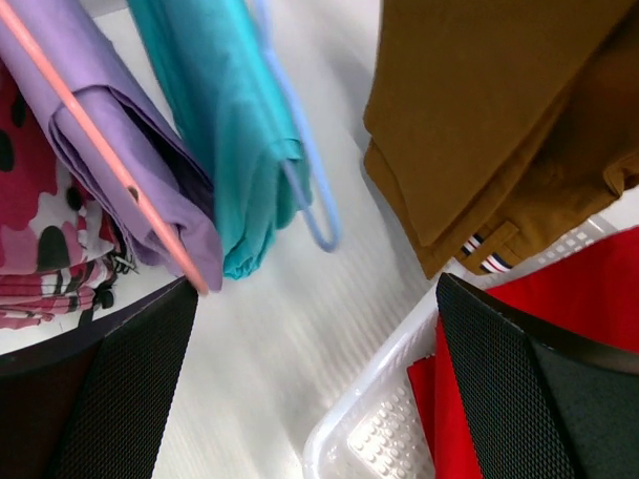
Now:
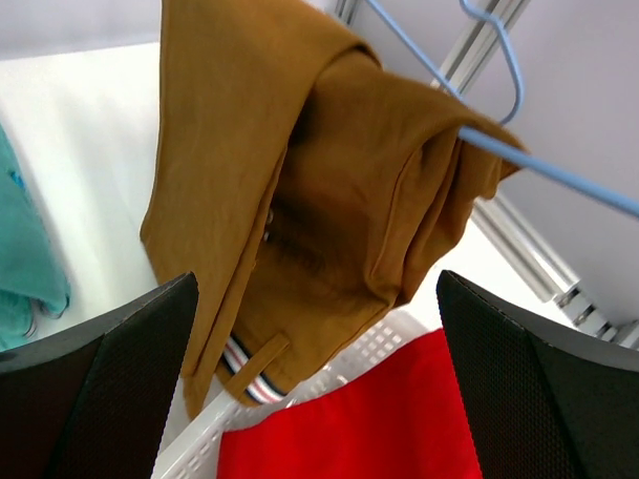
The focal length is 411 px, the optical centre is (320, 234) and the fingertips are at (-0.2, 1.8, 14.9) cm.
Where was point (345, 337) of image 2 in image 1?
[571, 225]
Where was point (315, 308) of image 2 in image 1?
[541, 200]
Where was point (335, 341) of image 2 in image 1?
[561, 229]
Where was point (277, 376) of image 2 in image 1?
[507, 255]
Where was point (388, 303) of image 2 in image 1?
[618, 196]
